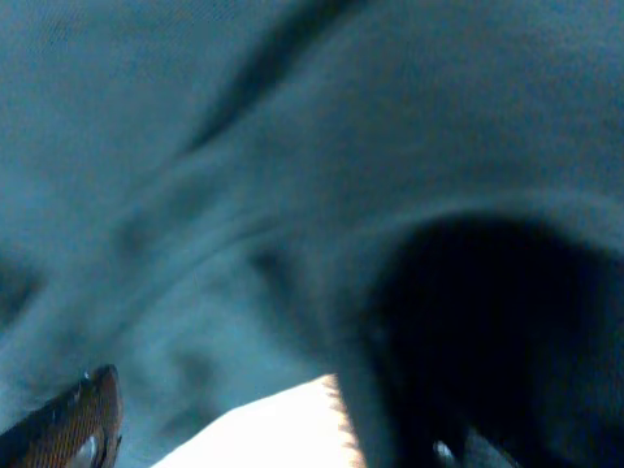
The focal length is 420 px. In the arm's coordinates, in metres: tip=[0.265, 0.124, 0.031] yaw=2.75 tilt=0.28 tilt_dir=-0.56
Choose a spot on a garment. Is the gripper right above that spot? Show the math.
Garment: pixel (159, 169)
Spot straight below the gripper: (309, 295)
Error right in the picture ≈ -0.048 m
Error up in the picture ≈ 0.036 m
Picture right, in the arm's axes = (cos(yaw), sin(yaw)) = (cos(2.75), sin(2.75)) = (-0.924, 0.382)
Picture up, in the arm's axes = (-sin(yaw), cos(yaw)) = (-0.382, -0.924)
Move = error right * picture right + error up * picture up = -0.048 * (-0.924, 0.382) + 0.036 * (-0.382, -0.924) = (0.031, -0.052) m
Goal = tip + move = (0.265, 0.124) + (0.031, -0.052) = (0.296, 0.072) m
Distance to move = sqrt(0.031^2 + (-0.052)^2) = 0.061 m
Lined up (within 0.02 m)? 0.061 >= 0.02, so no
